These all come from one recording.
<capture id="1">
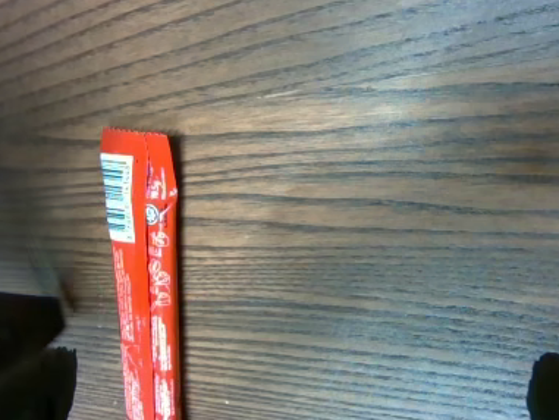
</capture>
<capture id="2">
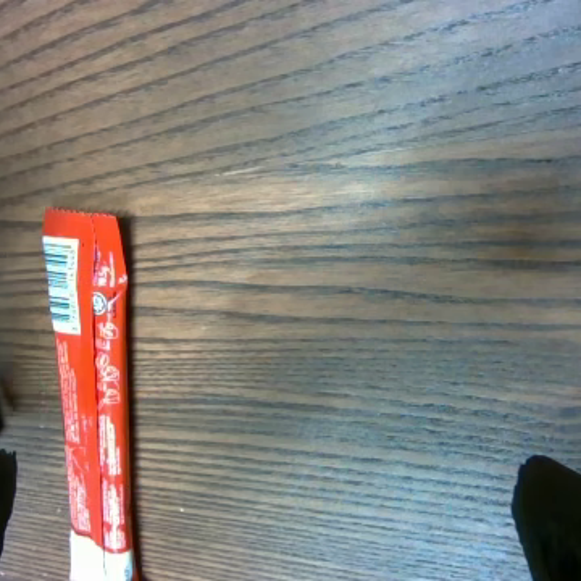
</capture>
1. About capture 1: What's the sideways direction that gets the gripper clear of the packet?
right
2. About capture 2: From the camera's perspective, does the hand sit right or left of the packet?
right
